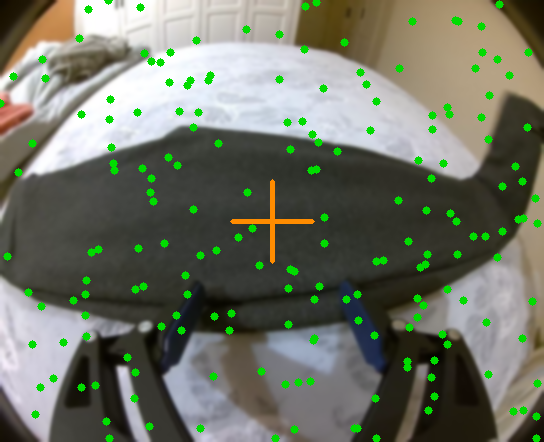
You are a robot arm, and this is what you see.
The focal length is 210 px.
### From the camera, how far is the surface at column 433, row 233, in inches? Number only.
6.9

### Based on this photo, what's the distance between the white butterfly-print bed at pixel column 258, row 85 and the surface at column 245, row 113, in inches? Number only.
6.5

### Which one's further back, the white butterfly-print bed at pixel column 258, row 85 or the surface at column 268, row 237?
white butterfly-print bed at pixel column 258, row 85

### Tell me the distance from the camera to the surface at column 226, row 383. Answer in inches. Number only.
4.1

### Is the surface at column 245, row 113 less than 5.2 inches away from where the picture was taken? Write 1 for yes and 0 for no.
0

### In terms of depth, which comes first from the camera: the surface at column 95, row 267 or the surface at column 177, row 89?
surface at column 95, row 267

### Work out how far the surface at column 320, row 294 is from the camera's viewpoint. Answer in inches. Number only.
5.5

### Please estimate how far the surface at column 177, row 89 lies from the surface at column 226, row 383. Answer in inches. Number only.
20.8

